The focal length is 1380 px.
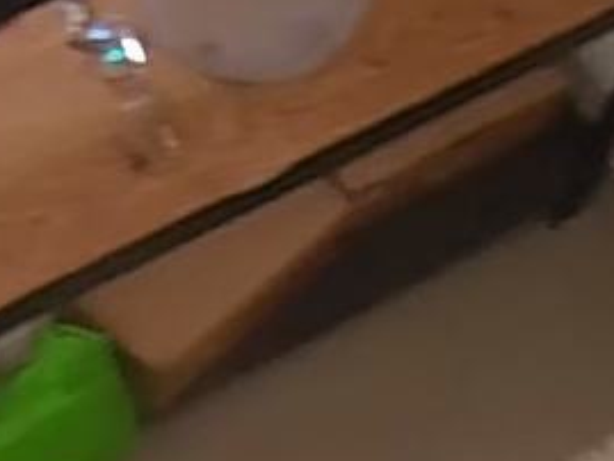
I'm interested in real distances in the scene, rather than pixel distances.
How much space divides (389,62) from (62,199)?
0.885 feet

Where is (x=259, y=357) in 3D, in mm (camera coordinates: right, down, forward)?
(-49, 131, 1423)

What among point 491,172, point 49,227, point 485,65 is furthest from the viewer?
point 491,172

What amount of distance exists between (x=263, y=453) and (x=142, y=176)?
559mm

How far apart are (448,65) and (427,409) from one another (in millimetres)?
510

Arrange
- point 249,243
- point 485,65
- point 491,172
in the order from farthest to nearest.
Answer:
point 491,172 > point 249,243 > point 485,65

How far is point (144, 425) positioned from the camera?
1209 mm

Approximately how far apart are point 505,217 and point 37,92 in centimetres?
59.1

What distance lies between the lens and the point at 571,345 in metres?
1.426

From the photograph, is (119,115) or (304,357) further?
(304,357)

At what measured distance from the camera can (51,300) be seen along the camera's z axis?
3.072 feet

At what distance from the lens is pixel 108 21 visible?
1.004 meters

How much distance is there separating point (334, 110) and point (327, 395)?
50.1 centimetres

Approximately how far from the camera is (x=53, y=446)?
117.4 cm

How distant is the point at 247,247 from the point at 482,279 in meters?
0.339

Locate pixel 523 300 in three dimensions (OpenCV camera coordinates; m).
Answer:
(0.221, 0.071, 1.437)

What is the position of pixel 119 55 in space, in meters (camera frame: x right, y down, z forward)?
(-0.137, -0.128, 1.001)

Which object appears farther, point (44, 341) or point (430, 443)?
point (430, 443)

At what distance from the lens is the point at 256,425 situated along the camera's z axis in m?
1.436

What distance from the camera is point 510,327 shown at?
1.443 metres

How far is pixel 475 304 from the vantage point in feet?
4.738

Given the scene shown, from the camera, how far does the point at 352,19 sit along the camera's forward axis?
101.3cm
